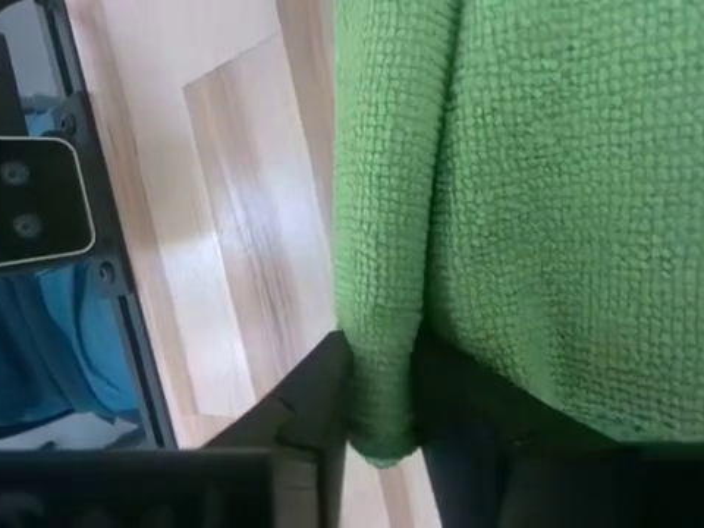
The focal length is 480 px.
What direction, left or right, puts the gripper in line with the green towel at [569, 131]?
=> Right.
